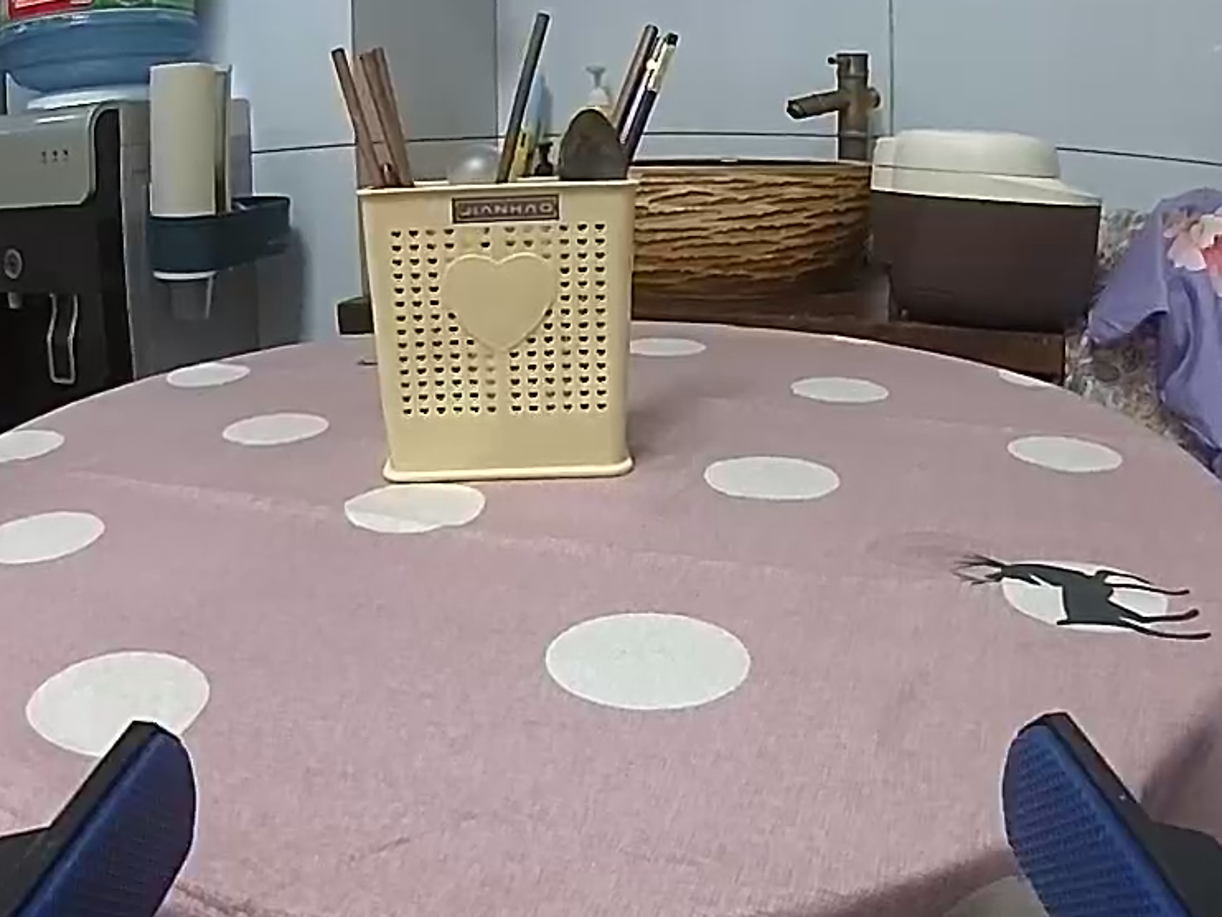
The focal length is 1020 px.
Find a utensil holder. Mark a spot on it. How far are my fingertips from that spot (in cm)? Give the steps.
Where the fingertips would meet: pixel (604, 716), depth ~ 12.9 cm
Utensil holder: pixel (498, 292), depth ~ 51.7 cm
Ahead = object depth - fingertip depth = 51.7 - 12.9 = 38.8 cm
Right of the fingertips ~ -5.1 cm
Down from the fingertips ~ -11.1 cm
Distance = sqrt(ahead**2 + right**2 + down**2) = sqrt(38.8**2 + (-5.1)**2 + (-11.1)**2) = 40.7 cm
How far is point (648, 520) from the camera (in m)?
0.485
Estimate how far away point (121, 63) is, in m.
1.050
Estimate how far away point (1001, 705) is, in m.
0.314
